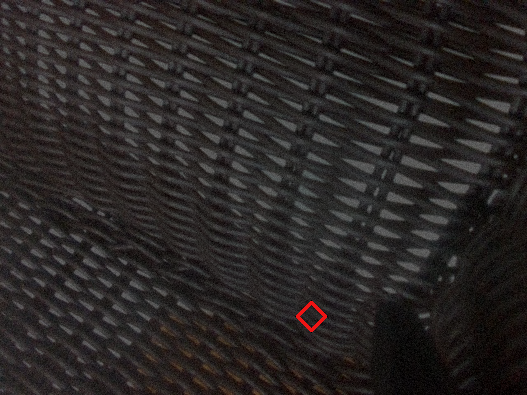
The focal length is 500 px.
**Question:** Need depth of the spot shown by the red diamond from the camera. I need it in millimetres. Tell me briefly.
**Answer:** That's 202mm.

